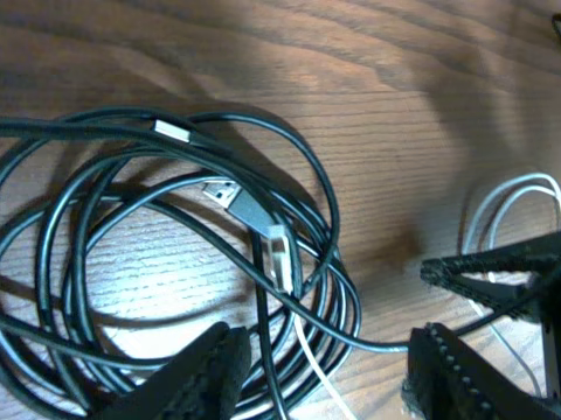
shift to point the fingers at the USB plug at pixel (221, 190): 5 centimetres to the left, 1 centimetre up
TCP centering move for the round coil at pixel (23, 233): 11 centimetres to the left, 1 centimetre up
the USB plug at pixel (221, 190) distance to camera: 16 centimetres
remaining stroke from the fingertips to the round coil at pixel (23, 233): 4 centimetres
